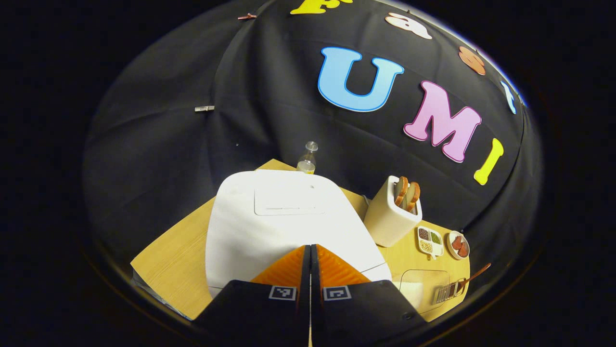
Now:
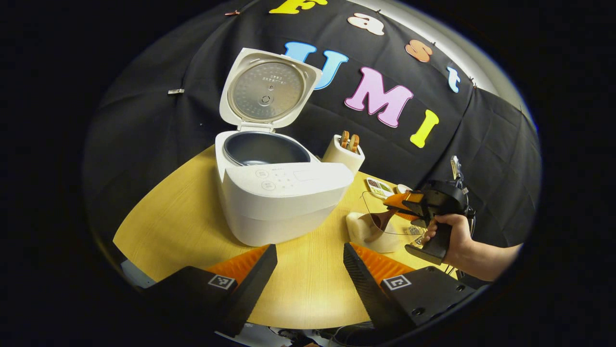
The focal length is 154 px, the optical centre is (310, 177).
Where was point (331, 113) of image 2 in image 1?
[387, 144]
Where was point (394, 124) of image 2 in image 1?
[460, 158]
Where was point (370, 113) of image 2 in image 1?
[434, 144]
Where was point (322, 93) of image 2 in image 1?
[376, 116]
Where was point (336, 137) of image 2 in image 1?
[390, 181]
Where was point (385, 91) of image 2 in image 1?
[452, 115]
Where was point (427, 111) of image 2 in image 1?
[494, 139]
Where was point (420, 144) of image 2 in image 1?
[483, 181]
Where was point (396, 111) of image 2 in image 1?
[463, 141]
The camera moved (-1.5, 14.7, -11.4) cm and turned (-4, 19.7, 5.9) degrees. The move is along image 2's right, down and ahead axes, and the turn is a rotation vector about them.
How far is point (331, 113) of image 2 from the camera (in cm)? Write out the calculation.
Match in image 1: (387, 144)
Lens distortion: too large to triangulate
Estimated depth ≈ 69.1 cm
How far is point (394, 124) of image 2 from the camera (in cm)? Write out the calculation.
Match in image 1: (460, 158)
Lens distortion: too large to triangulate
Estimated depth ≈ 71.9 cm
